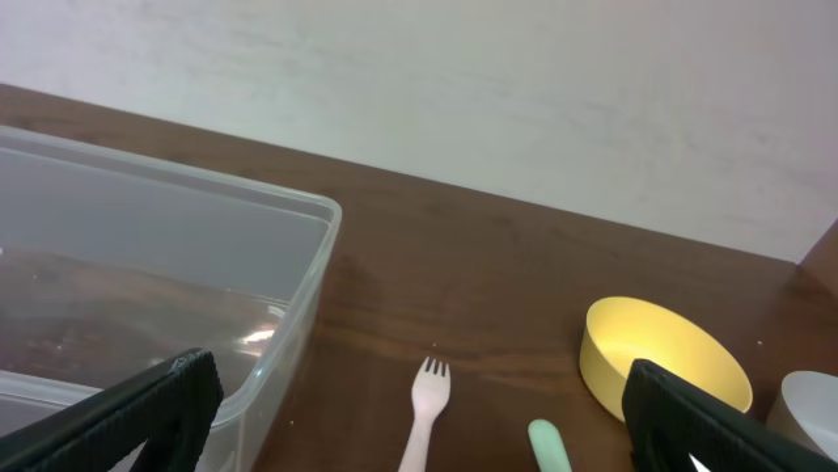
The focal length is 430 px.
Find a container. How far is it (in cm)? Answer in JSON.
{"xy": [635, 329], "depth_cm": 36.5}
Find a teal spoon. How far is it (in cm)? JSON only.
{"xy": [547, 446], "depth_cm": 27.3}
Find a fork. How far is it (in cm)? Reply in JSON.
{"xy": [432, 384], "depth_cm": 29.6}
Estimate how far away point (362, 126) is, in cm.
57.8
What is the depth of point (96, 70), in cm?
57.8
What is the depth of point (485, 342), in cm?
35.3
